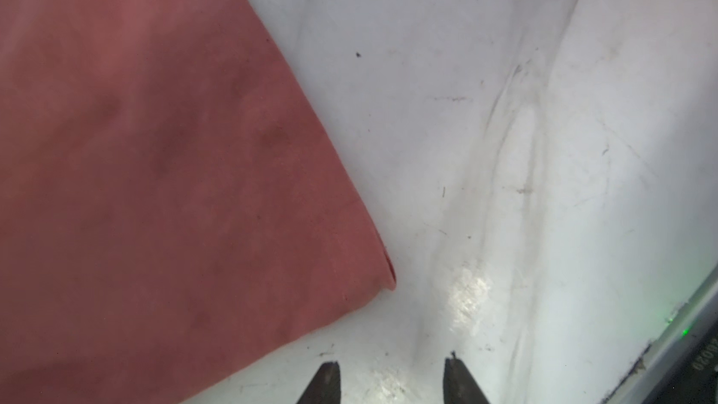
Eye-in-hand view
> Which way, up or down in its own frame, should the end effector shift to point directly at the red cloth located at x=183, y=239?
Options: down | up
up
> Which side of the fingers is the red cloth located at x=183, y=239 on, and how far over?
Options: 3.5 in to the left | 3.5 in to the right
3.5 in to the left
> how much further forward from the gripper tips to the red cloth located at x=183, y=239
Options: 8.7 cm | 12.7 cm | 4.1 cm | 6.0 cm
4.1 cm
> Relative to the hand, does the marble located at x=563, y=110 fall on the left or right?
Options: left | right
right
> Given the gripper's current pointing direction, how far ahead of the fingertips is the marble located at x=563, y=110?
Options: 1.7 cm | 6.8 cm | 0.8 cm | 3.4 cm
6.8 cm
